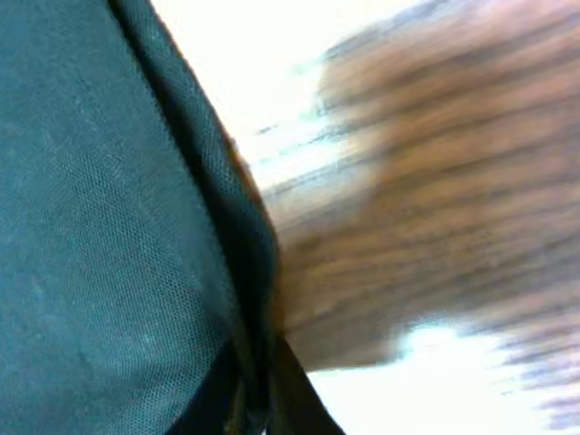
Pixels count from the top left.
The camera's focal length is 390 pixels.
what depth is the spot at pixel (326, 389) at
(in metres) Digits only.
0.099

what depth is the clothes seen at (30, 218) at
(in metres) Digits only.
0.094

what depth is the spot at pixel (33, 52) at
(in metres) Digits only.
0.082

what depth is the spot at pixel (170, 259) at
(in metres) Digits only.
0.091

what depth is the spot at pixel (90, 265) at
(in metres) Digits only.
0.094

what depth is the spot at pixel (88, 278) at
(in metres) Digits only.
0.095

